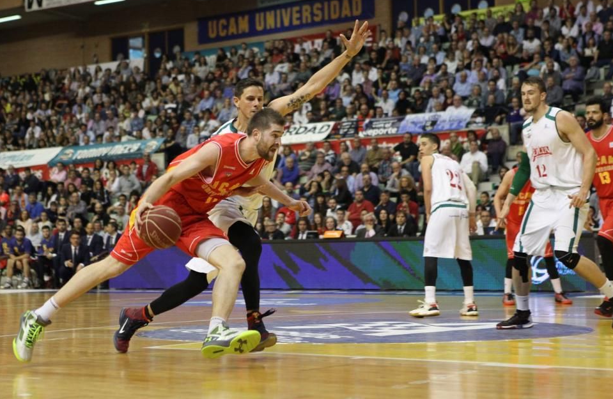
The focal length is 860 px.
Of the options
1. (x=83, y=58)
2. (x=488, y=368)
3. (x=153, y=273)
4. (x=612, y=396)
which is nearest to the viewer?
(x=612, y=396)

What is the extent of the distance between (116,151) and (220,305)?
2029cm

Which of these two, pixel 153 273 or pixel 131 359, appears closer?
pixel 131 359

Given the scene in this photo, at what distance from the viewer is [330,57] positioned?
83.1ft

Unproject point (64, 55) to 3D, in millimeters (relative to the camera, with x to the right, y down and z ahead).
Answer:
(-10582, -6299, 37770)

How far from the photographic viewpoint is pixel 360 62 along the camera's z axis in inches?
941

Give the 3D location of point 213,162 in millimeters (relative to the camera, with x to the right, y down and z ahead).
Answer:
(-609, -244, 5671)

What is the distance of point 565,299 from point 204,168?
275 inches

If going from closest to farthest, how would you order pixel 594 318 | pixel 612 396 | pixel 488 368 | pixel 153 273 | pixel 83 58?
pixel 612 396 → pixel 488 368 → pixel 594 318 → pixel 153 273 → pixel 83 58

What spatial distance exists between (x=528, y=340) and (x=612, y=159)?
3.45m

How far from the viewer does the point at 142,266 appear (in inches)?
744

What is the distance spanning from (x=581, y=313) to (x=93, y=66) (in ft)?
92.4

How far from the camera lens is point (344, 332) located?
7458mm

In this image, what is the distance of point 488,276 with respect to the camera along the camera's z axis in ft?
47.8

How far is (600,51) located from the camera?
64.2ft

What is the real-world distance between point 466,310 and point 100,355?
175 inches

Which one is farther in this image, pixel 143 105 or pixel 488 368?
pixel 143 105

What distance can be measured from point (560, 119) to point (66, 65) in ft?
109

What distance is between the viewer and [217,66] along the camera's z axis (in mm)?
28994

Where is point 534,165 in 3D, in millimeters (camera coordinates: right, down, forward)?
(1999, -298, 7579)

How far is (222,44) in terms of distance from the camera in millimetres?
32898

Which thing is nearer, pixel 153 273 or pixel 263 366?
pixel 263 366

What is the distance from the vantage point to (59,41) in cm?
3796
